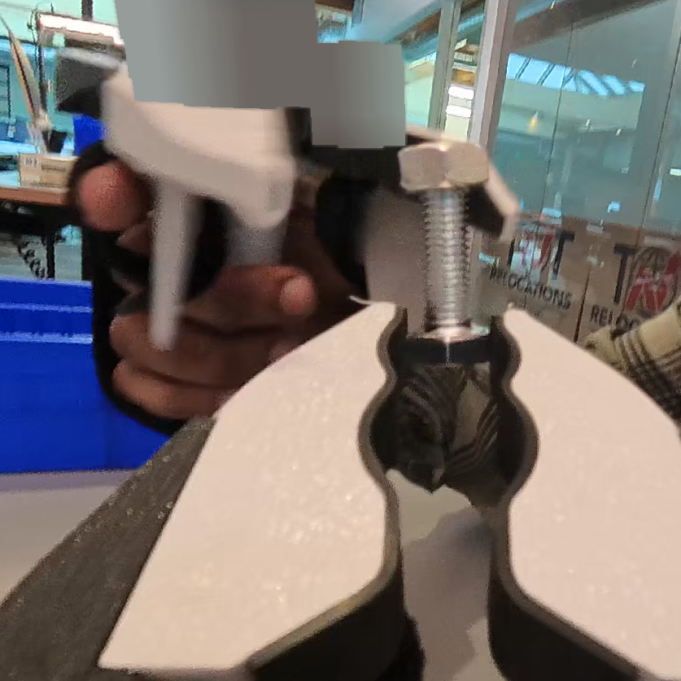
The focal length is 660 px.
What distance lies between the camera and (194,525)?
0.081 meters

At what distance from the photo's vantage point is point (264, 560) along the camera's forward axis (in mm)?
75

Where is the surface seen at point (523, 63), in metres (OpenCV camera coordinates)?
(1.153, -1.697, 3.976)

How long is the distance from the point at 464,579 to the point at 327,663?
361mm

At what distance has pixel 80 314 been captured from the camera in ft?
2.202

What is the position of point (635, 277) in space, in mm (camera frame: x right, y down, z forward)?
(1419, -297, 2946)

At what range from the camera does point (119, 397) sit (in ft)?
0.781

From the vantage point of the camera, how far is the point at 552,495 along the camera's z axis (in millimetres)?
79

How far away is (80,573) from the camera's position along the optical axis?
7.6 centimetres

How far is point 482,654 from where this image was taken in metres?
0.334

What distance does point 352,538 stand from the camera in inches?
3.01

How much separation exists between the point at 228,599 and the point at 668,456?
0.058 m

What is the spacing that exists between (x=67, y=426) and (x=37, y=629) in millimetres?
458
